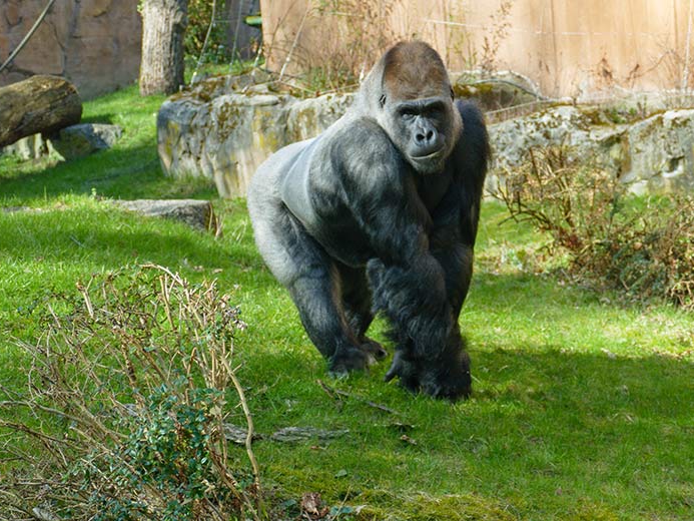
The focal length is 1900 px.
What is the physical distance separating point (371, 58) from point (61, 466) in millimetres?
14927

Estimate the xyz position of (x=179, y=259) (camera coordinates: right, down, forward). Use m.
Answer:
(-1.12, 0.00, 12.75)

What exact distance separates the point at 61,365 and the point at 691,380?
3664mm

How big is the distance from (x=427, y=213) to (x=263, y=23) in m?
15.3

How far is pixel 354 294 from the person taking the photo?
9992mm

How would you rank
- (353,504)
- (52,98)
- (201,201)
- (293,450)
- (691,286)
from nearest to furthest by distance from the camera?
(353,504) → (293,450) → (691,286) → (201,201) → (52,98)

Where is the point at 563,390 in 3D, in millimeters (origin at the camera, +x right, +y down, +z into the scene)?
(1043, 626, 9166)

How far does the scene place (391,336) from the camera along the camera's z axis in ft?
28.0

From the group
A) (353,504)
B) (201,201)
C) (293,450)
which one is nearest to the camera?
(353,504)

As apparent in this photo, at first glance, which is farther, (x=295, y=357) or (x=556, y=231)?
(x=556, y=231)

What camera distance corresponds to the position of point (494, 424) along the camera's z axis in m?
8.19

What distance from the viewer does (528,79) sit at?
20238 millimetres

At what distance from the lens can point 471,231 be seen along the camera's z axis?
8.64m

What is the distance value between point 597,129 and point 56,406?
11.1m

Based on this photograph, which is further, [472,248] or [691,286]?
[691,286]

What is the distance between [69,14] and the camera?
30507 millimetres

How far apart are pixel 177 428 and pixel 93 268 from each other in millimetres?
6586

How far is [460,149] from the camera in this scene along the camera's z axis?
333 inches

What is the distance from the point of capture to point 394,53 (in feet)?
27.0

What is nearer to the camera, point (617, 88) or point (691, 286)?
point (691, 286)

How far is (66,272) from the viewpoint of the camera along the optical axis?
1128 cm

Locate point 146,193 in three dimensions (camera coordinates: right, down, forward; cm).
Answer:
(-218, -72, 2067)

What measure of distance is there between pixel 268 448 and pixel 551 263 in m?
7.07
